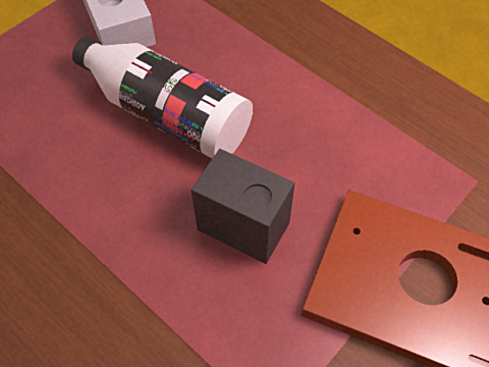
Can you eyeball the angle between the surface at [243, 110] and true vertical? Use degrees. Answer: about 0 deg
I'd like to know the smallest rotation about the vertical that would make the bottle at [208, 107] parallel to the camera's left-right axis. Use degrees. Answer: about 34 deg
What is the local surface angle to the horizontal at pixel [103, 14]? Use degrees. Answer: about 0 deg
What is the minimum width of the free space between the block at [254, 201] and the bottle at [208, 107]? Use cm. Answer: about 2.0cm
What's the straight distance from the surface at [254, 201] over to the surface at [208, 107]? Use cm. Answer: about 10.3cm
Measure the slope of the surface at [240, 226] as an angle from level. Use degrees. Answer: about 90 deg
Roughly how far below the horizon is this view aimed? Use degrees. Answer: about 59 deg
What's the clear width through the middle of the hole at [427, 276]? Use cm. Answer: about 4.8cm
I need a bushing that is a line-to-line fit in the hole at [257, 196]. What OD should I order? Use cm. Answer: about 2.2cm
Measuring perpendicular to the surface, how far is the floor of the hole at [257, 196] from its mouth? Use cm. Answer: about 0.3cm
